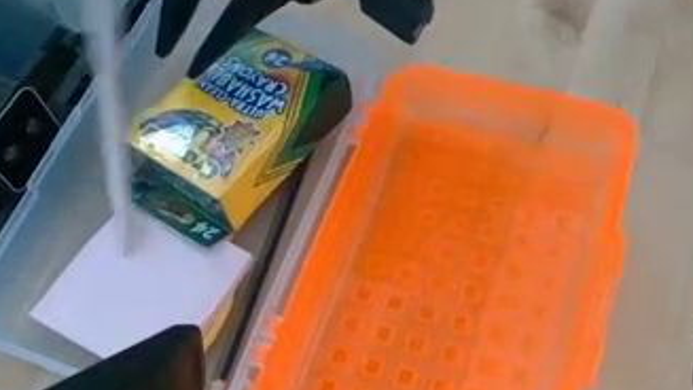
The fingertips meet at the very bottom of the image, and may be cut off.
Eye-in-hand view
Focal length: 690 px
the orange lid at pixel <435, 355> forward separation from fingertips along the gripper's axis (millimeters) = 203
